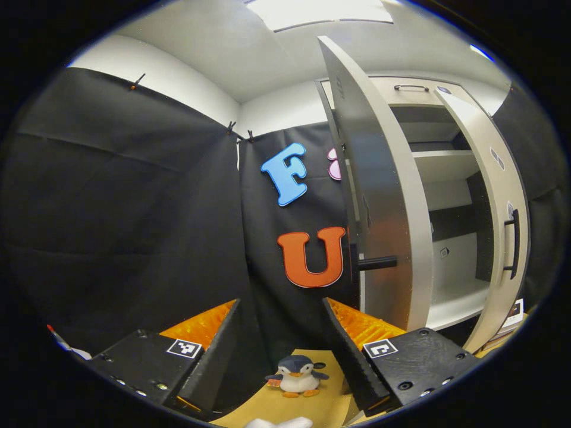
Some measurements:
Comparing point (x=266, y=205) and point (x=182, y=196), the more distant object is point (x=266, y=205).
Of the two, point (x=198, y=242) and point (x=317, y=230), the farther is point (x=317, y=230).
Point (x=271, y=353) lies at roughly 0.884 metres from the camera.
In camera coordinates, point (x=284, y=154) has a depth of 1.058 metres.
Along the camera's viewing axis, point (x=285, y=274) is 0.940 metres out.
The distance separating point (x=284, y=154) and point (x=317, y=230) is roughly 0.528 metres.
